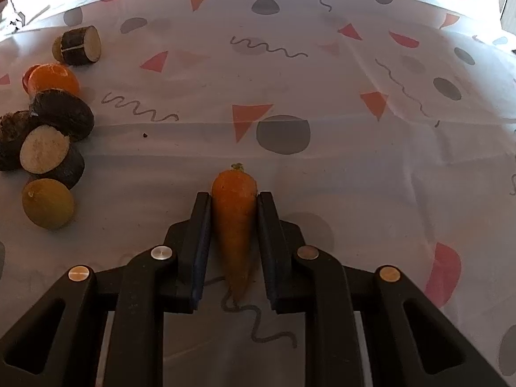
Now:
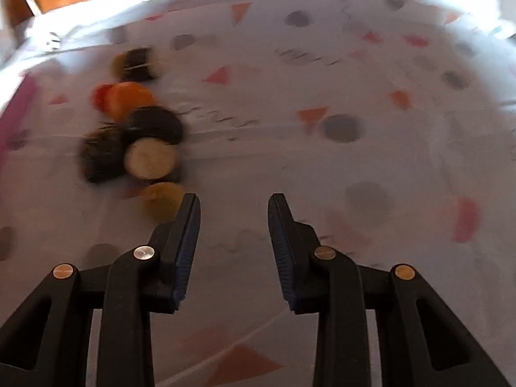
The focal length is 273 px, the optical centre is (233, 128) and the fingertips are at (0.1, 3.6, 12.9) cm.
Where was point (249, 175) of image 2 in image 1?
[152, 181]
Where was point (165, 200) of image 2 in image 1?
[41, 200]
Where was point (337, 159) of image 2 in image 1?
[268, 174]
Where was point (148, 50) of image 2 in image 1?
[86, 30]
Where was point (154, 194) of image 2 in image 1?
[32, 191]
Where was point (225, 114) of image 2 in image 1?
[147, 106]
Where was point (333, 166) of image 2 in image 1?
[261, 182]
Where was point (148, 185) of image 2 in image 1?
[33, 180]
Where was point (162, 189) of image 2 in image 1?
[41, 187]
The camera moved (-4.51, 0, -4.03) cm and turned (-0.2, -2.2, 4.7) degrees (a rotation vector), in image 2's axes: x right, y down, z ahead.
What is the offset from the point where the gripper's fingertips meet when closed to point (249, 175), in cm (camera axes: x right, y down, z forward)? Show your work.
Match in image 1: (152, 181)
Lens distortion: small
Without the rotation = (152, 181) rotated by (0.2, 2.2, -4.7) degrees = (168, 185)
Disparity in x = 168 - 249 = -81 px
Pixels from centre = 168 - 233 = -65 px
Depth = (focal length * move right - pixels from centre * move ahead) / disparity = (273 * (-4.51) - (-65) * (-4.03)) / (-81) = (-1231.23 - 261.95) / (-81) = -1493.18 / (-81) = 18.4 cm
Right of the camera = (x - centre x) * depth / focal length = (249 - 233) * 18.4 / 273 = 1.1 cm
Down from the camera = (y - centre y) * depth / focal length = (175 - 128) * 18.4 / 273 = 3.2 cm
From the fingertips = (right, down, depth) - fingertips = (1.1, 3.2, 18.4) - (0.1, 3.6, 12.9) = (1.0, -0.4, 5.5) cm
Is that point where the fingertips would close? no
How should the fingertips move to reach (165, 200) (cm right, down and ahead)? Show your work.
Match in image 1: (41, 200)
Lens distortion: too large to triangulate
Estimated depth: about 14.6 cm
Right of the camera: about -3.8 cm
Down from the camera: about 4.0 cm
From the fingertips = (right, down, depth) - fingertips = (-3.8, 4.0, 14.6) - (0.1, 3.6, 12.9) = (-3.9, 0.4, 1.7) cm
Is that point where the fingertips would close? no
